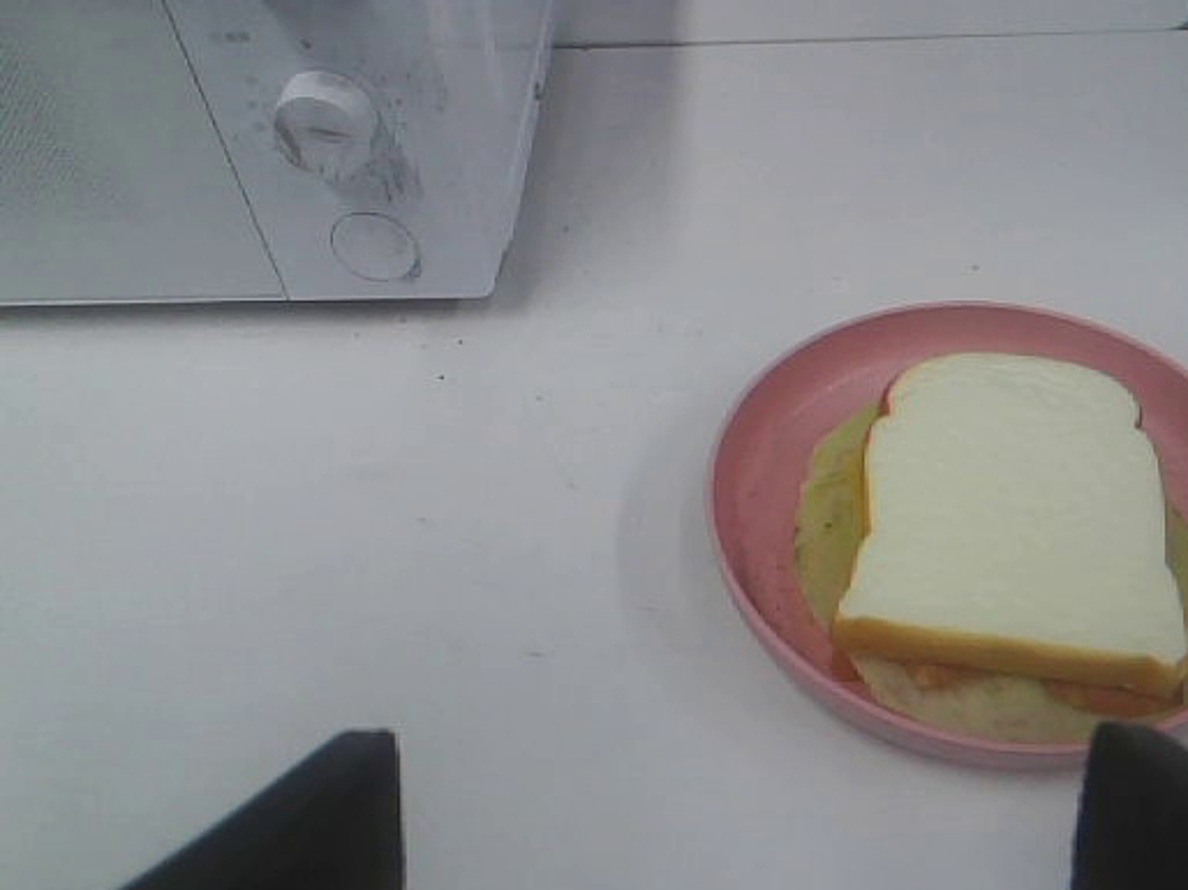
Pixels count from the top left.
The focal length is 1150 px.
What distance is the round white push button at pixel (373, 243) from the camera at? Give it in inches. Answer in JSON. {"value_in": 19.7}
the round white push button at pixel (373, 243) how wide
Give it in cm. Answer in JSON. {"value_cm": 3.7}
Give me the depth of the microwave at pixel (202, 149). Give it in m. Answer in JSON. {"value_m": 0.465}
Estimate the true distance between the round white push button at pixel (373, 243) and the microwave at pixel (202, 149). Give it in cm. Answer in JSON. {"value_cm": 7.3}
